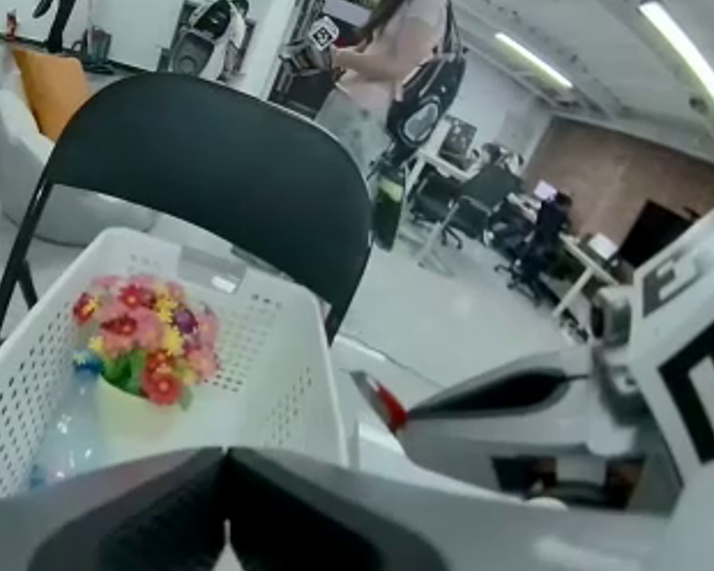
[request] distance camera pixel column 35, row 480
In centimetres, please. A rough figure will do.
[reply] 19 centimetres.
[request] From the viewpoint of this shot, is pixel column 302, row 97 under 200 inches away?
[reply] No.
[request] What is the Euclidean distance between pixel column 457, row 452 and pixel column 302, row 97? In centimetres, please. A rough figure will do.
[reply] 757 centimetres.
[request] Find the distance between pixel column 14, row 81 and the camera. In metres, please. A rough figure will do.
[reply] 0.76 metres.
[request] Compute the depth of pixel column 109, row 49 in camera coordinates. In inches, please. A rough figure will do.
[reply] 114 inches.
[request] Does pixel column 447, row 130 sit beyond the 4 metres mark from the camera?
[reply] No.
